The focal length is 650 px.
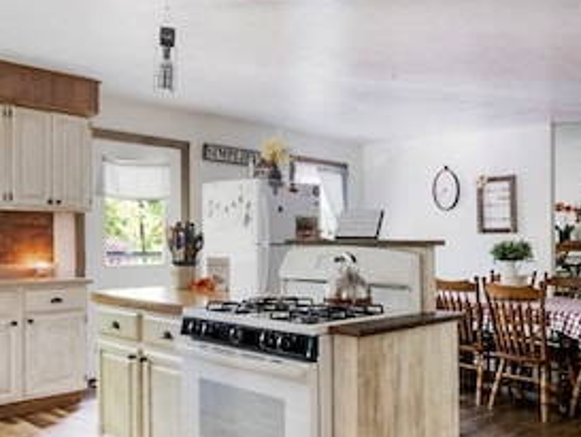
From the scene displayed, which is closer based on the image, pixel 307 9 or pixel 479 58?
pixel 307 9

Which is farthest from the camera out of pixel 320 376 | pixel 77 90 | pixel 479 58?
pixel 77 90

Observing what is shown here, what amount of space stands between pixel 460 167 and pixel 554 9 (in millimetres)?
3817

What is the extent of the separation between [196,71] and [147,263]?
1.92 meters

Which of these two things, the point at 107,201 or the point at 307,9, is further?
the point at 107,201

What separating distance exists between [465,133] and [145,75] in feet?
11.7

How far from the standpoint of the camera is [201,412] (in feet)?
8.43

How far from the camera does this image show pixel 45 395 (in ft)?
15.1

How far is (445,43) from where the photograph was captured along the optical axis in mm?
3885

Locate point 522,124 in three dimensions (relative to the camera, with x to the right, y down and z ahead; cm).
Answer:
(232, -92, 638)

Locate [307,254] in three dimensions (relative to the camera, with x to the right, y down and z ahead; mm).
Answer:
(86, 169, 2975)

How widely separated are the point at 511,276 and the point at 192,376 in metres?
3.89

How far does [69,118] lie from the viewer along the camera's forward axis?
4.97m

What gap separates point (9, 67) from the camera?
4.64 m

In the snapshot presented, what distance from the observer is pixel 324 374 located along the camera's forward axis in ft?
6.99

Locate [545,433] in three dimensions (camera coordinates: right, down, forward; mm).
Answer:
(1587, 1332, 3842)

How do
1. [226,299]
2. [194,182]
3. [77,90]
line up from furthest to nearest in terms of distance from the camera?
[194,182] → [77,90] → [226,299]

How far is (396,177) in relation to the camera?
25.0 ft

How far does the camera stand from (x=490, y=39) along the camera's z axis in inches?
149

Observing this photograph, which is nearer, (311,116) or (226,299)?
(226,299)

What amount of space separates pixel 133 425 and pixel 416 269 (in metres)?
1.64

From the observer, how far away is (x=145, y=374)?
3.11 metres

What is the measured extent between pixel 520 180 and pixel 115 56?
4088 mm
